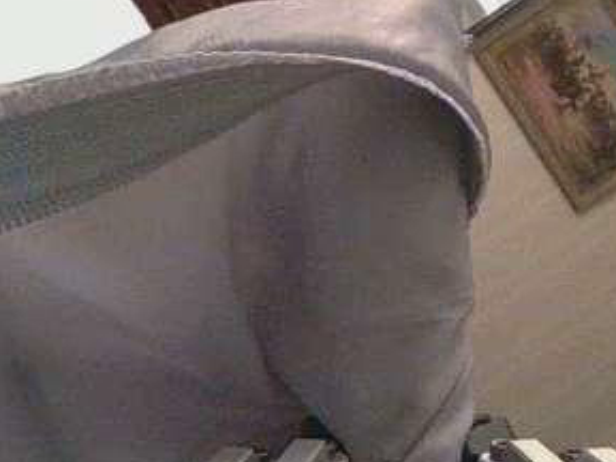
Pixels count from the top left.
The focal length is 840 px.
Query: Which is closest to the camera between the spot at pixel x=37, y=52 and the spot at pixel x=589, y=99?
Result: In the depth comparison of the spot at pixel x=37, y=52 and the spot at pixel x=589, y=99, the closer one is the spot at pixel x=37, y=52.
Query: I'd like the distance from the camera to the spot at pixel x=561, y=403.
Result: The camera sees the spot at pixel x=561, y=403 at a depth of 3.54 m.
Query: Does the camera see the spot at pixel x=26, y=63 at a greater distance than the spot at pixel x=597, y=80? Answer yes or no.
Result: No
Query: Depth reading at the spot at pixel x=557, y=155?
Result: As far as I can tell, the spot at pixel x=557, y=155 is 3.48 m from the camera.
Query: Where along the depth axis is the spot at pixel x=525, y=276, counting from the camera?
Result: The estimated depth of the spot at pixel x=525, y=276 from the camera is 3.53 m.
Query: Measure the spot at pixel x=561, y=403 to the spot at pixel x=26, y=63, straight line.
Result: Going straight from the spot at pixel x=561, y=403 to the spot at pixel x=26, y=63 covers 3.07 m.
